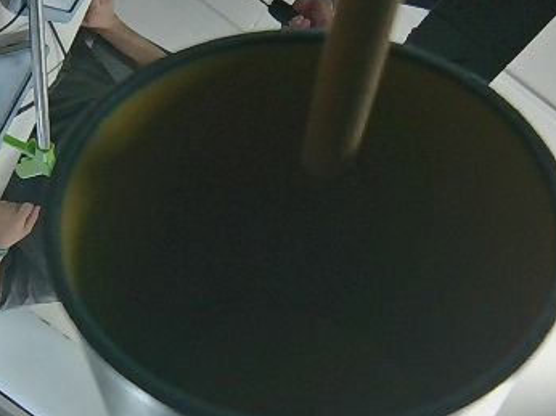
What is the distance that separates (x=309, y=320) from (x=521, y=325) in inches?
2.42

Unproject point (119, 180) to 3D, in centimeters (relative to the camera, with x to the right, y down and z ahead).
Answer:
(-3.0, -0.5, 14.0)

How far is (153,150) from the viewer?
0.144m

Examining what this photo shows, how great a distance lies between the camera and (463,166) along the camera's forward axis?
0.139 m

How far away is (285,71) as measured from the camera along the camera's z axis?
0.143 m

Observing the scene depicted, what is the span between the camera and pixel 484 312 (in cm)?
14.3

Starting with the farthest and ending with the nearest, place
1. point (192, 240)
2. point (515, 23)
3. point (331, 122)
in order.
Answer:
point (515, 23) → point (192, 240) → point (331, 122)

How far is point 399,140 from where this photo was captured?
5.77 inches

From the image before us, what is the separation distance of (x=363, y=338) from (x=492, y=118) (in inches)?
2.57

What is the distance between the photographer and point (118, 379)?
0.096 meters

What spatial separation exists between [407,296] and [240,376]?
0.143ft

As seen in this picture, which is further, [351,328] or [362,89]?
[351,328]

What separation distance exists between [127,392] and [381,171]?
0.252 feet

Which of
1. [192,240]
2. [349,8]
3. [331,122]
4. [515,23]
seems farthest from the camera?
[515,23]

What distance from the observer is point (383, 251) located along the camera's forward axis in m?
0.162

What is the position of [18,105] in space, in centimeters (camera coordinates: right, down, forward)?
(-37.9, -15.0, 107.8)

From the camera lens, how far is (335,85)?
0.128 meters

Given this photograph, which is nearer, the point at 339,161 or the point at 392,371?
the point at 339,161

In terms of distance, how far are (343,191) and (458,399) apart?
0.226ft

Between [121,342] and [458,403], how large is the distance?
0.083 metres

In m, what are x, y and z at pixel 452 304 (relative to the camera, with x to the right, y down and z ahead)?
(0.035, 0.019, 0.151)

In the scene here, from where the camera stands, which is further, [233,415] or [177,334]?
[177,334]

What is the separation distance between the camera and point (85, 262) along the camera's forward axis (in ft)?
0.439
